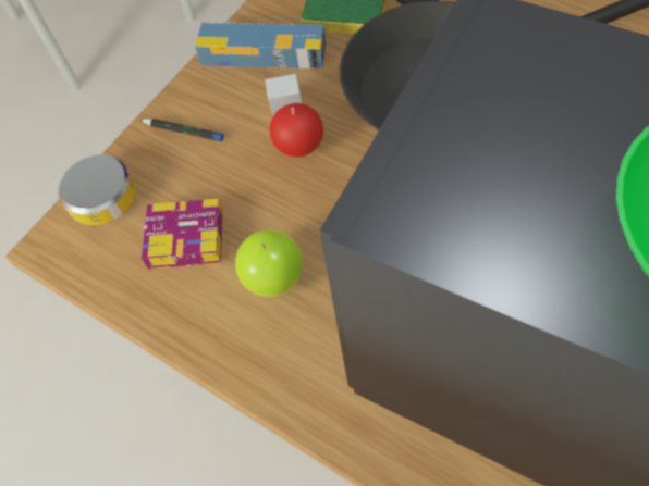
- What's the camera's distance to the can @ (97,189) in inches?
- 31.5 inches
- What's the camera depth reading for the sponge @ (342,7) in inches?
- 36.5 inches
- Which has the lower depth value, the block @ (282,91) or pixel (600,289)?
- pixel (600,289)
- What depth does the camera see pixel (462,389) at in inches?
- 20.6 inches
